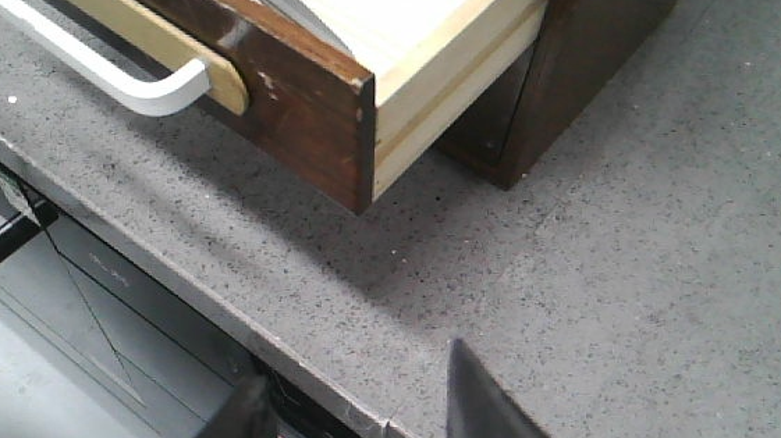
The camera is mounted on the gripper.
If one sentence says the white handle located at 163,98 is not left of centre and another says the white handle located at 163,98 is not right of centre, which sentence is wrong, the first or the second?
The first
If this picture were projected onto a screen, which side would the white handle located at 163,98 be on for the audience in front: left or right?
Left
